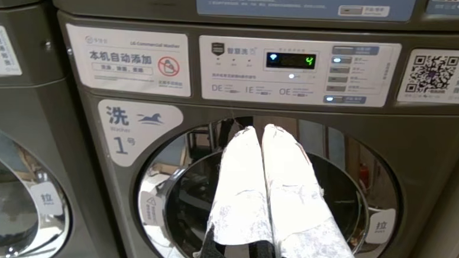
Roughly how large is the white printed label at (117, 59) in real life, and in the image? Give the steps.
True size ~ 18.5 cm
Endpoints: (74, 56), (189, 65)
Size in pixels = sqrt((189 - 74)**2 + (65 - 56)**2) = 115 px
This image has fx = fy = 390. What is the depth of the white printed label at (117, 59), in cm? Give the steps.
Distance = focal length * true size / size in pixels = 390 * 18.5 / 115 = 62.7 cm
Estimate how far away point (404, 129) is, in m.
0.624
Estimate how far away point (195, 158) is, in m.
0.706
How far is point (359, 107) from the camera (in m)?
0.597
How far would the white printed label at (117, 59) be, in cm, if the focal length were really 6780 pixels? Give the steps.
Distance = focal length * true size / size in pixels = 6780 * 18.5 / 115 = 1090.7 cm
